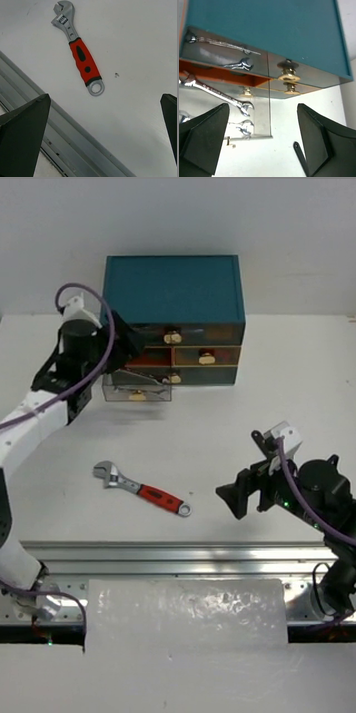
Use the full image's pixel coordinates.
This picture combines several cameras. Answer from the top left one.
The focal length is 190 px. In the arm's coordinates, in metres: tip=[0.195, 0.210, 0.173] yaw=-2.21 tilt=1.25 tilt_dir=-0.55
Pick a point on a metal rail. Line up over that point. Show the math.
Metal rail: pixel (72, 143)
Where the gripper would land: (133, 124)
Error right in the picture ≈ -0.112 m
Error up in the picture ≈ -0.030 m
Picture right, in the arm's axes = (cos(yaw), sin(yaw)) = (cos(-2.21), sin(-2.21)) = (-0.597, -0.803)
Picture up, in the arm's axes = (-sin(yaw), cos(yaw)) = (0.803, -0.597)
Move = error right · picture right + error up · picture up = -0.112 · (-0.597, -0.803) + (-0.030) · (0.803, -0.597) = (0.043, 0.108) m
Goal = tip + move = (0.195, 0.210) + (0.043, 0.108) = (0.238, 0.318) m
Length of the move = √(0.043² + 0.108²) = 0.116 m
Already lined up (within 0.02 m)? 0.116 ≥ 0.02, so no
